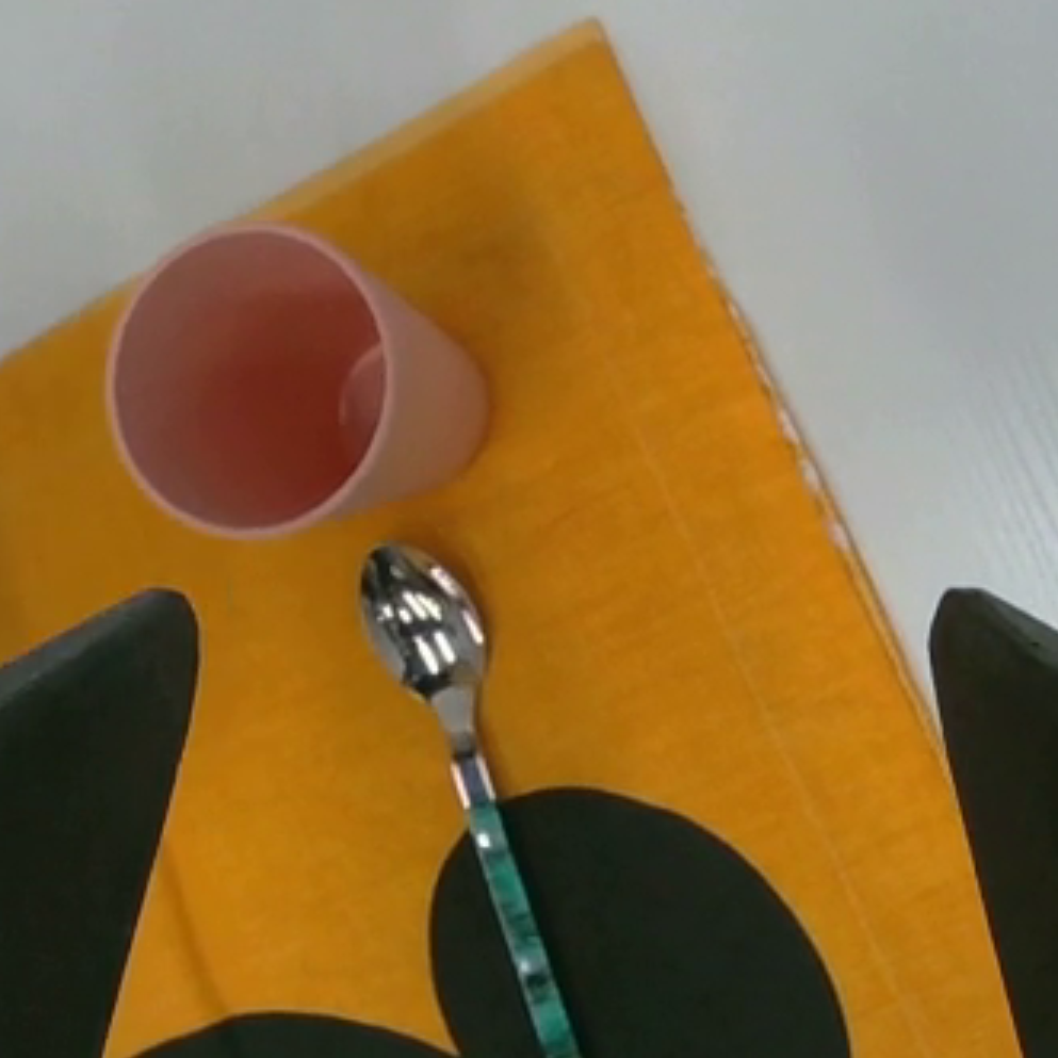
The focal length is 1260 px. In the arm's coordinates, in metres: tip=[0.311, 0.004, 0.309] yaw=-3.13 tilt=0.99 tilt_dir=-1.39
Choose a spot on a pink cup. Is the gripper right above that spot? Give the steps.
Pink cup: at (282, 394)
Going straight down, the gripper lands at: (772, 574)
Error right in the picture ~ -0.162 m
Error up in the picture ~ 0.060 m
Picture right, in the arm's axes = (cos(yaw), sin(yaw)) = (cos(-3.13), sin(-3.13)) = (-1.000, -0.012)
Picture up, in the arm's axes = (-sin(yaw), cos(yaw)) = (0.012, -1.000)
Move = error right * picture right + error up * picture up = -0.162 * (-1.000, -0.012) + 0.060 * (0.012, -1.000) = (0.163, -0.058) m
Goal = tip + move = (0.311, 0.004) + (0.163, -0.058) = (0.474, -0.054) m
Distance to move = sqrt(0.163**2 + (-0.058)**2) = 0.173 m
Lined up (within 0.02 m)? 0.173 >= 0.02, so no
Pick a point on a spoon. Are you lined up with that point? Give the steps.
Spoon: at (423, 624)
Going straight down, the gripper lands at: (772, 574)
Error right in the picture ~ -0.119 m
Error up in the picture ~ -0.019 m
Picture right, in the arm's axes = (cos(yaw), sin(yaw)) = (cos(-3.13), sin(-3.13)) = (-1.000, -0.012)
Picture up, in the arm's axes = (-sin(yaw), cos(yaw)) = (0.012, -1.000)
Move = error right * picture right + error up * picture up = -0.119 * (-1.000, -0.012) + (-0.019) * (0.012, -1.000) = (0.119, 0.020) m
Goal = tip + move = (0.311, 0.004) + (0.119, 0.020) = (0.430, 0.024) m
Distance to move = sqrt(0.119**2 + 0.020**2) = 0.121 m
Lined up (within 0.02 m)? 0.121 >= 0.02, so no
